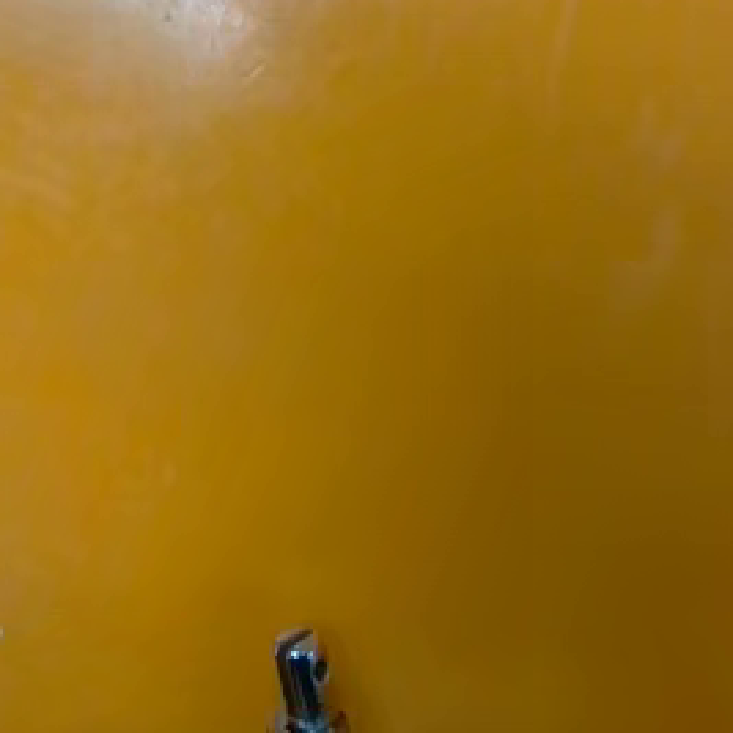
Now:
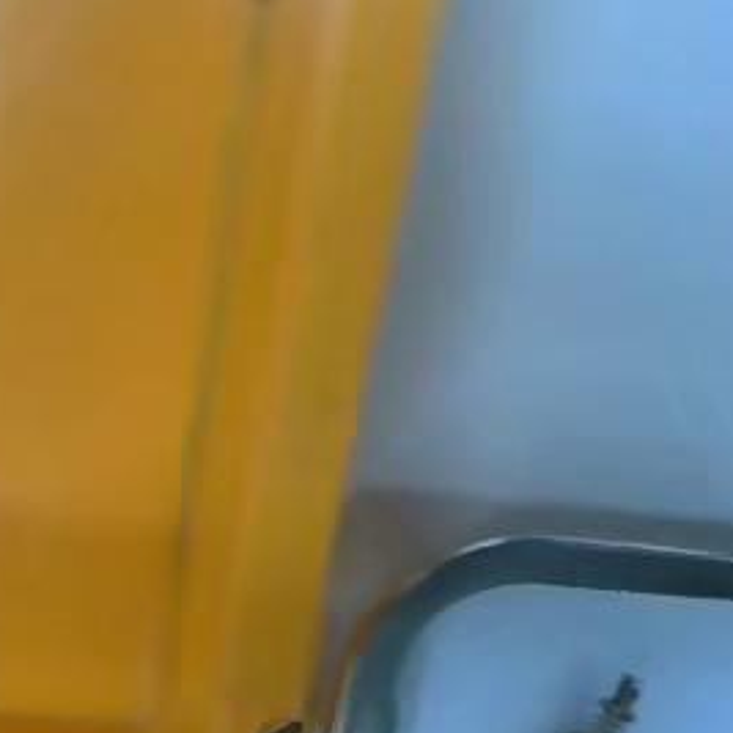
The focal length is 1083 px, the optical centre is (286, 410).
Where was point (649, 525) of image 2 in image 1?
out of view
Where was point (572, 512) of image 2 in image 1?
out of view
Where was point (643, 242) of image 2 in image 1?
out of view
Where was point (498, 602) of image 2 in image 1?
out of view
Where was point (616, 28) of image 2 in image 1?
out of view
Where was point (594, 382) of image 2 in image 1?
out of view
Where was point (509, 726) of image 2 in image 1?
out of view
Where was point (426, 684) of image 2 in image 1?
out of view
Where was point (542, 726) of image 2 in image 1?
out of view
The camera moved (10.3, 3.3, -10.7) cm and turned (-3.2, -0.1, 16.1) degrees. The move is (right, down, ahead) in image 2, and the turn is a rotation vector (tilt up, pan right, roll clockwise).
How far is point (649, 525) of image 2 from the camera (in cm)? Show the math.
In image 1: out of view, so can't triangulate
Depth ≈ 26.5 cm
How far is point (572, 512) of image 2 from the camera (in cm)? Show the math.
In image 1: out of view, so can't triangulate
Depth ≈ 26.2 cm
